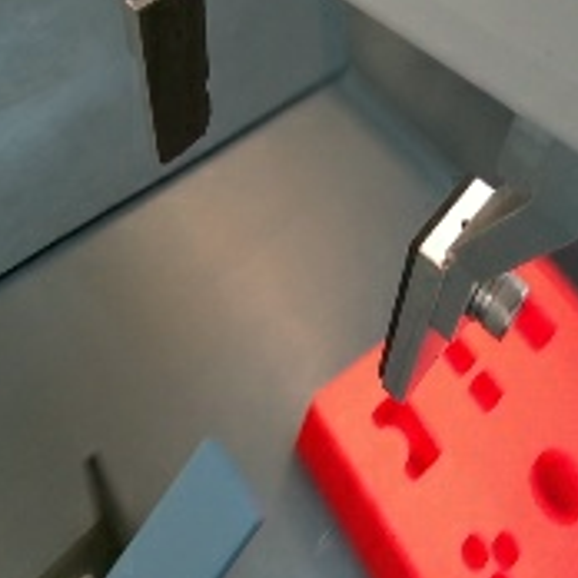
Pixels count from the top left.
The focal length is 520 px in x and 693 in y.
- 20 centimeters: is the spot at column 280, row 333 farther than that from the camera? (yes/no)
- yes
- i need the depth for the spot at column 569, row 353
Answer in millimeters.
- 394 millimeters
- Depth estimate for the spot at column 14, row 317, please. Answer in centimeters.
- 36.9 centimeters
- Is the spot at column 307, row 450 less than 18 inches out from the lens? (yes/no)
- yes
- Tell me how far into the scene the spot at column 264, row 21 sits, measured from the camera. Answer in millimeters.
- 523 millimeters
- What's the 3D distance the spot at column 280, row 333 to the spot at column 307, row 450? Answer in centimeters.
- 8.2 centimeters
